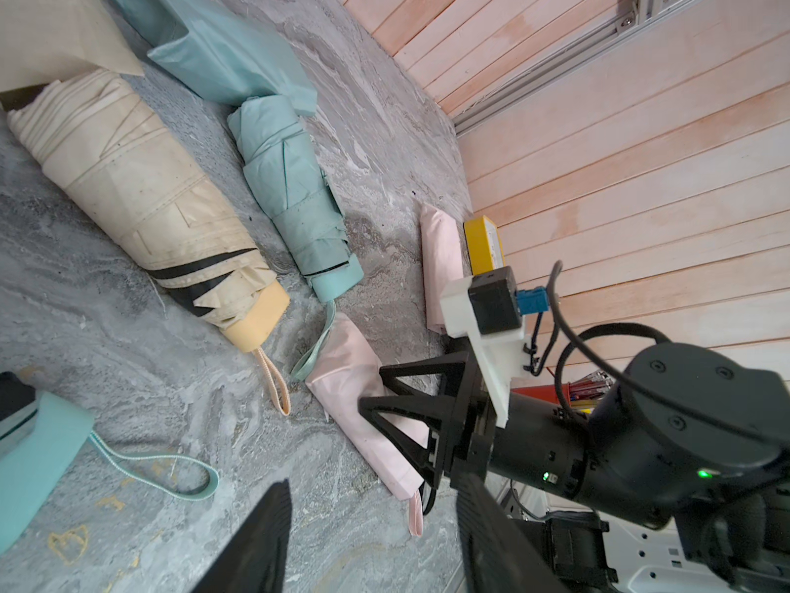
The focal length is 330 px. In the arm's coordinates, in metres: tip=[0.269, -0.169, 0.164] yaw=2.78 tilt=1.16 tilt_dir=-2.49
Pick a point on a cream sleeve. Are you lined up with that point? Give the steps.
Cream sleeve: pixel (27, 46)
Spot straight below the gripper: (162, 479)
Offset right in the image ≈ -0.112 m
Offset up in the image ≈ 0.174 m
Image right, in the arm's axes = (cos(yaw), sin(yaw)) = (cos(2.78), sin(2.78)) = (-0.935, 0.354)
Image up, in the arm's axes = (-sin(yaw), cos(yaw)) = (-0.354, -0.935)
Move = offset right × image right + offset up × image up = -0.112 × (-0.935, 0.354) + 0.174 × (-0.354, -0.935) = (0.043, -0.202) m
Goal = tip + move = (0.269, -0.169) + (0.043, -0.202) = (0.312, -0.371) m
Distance to move = √(0.043² + (-0.202)²) = 0.207 m
Lined up (within 0.02 m)? 0.207 ≥ 0.02, so no
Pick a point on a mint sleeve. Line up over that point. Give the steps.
Mint sleeve: pixel (217, 51)
Spot straight below the gripper: (162, 479)
Offset right in the image ≈ -0.043 m (measured in the arm's xy plane; from this camera angle, the point appears right of the landing spot)
Offset up in the image ≈ 0.240 m
Image right, in the arm's axes = (cos(yaw), sin(yaw)) = (cos(2.78), sin(2.78)) = (-0.935, 0.354)
Image up, in the arm's axes = (-sin(yaw), cos(yaw)) = (-0.354, -0.935)
Move = offset right × image right + offset up × image up = -0.043 × (-0.935, 0.354) + 0.240 × (-0.354, -0.935) = (-0.045, -0.240) m
Goal = tip + move = (0.269, -0.169) + (-0.045, -0.240) = (0.224, -0.409) m
Distance to move = √((-0.045)² + (-0.240)²) = 0.244 m
Lined up already (within 0.02 m)? 0.244 ≥ 0.02, so no
